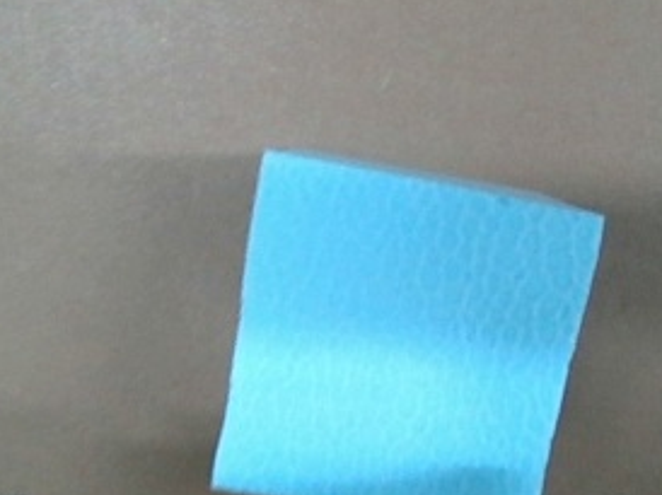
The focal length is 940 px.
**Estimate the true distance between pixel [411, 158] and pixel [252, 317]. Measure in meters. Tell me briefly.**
Looks like 0.083 m.

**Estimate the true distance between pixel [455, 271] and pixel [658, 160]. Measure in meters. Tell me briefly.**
Looks like 0.093 m.

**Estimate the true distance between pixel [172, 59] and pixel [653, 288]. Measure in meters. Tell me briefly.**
Looks like 0.124 m.

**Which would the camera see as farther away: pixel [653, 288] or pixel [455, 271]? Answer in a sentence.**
Pixel [653, 288] is deeper.

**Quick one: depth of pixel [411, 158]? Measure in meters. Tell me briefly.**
Roughly 0.217 m.

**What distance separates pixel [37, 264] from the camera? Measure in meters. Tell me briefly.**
Roughly 0.222 m.

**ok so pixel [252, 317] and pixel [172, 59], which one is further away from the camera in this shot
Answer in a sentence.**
I think pixel [172, 59].

